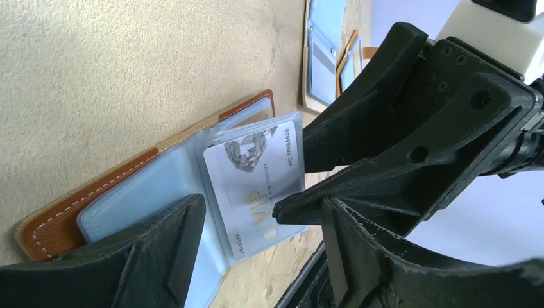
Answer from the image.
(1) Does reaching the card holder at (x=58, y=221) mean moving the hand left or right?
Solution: Left.
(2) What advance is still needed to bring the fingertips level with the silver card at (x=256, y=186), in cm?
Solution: 1.5 cm.
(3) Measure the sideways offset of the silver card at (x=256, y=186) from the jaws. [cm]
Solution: Left 0.3 cm.
